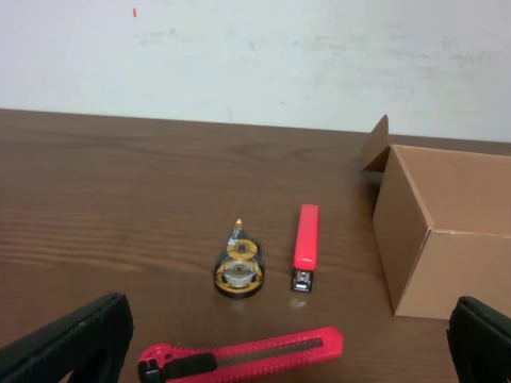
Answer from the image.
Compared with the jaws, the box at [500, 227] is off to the right.
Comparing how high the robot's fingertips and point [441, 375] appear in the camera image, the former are higher.
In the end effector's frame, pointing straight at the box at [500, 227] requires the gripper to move down.
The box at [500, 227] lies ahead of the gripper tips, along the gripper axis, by 27.1 centimetres.
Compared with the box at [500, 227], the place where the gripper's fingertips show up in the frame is lower.
